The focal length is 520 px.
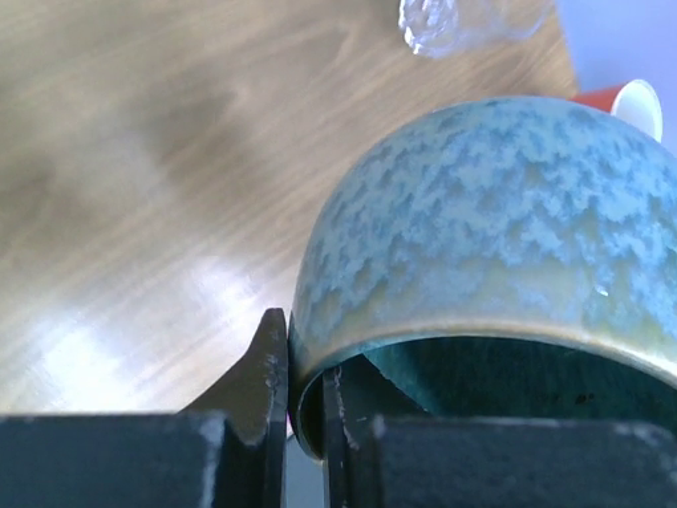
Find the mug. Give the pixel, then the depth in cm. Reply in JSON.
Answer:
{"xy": [523, 235], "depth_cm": 9.1}

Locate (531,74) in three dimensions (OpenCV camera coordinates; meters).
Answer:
(0.199, -0.186, 0.543)

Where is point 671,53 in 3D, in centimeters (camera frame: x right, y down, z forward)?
(35.5, -21.4, 56.5)

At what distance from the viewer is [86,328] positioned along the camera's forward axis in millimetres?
311

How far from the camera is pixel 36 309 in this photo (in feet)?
0.966

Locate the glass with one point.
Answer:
[437, 9]

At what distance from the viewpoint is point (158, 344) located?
0.338 metres

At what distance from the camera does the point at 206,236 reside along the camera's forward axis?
35.3 centimetres

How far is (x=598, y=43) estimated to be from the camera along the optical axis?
0.589 meters

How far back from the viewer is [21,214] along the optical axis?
287 mm

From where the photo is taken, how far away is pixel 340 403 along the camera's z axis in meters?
0.083

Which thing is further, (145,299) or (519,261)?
(145,299)

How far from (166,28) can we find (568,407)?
0.315 meters

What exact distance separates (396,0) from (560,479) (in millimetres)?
464

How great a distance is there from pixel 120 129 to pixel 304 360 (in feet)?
0.883

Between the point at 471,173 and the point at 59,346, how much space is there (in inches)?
11.39

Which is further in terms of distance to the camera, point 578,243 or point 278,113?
point 278,113

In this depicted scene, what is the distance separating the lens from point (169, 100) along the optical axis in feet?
1.090

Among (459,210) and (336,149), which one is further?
(336,149)
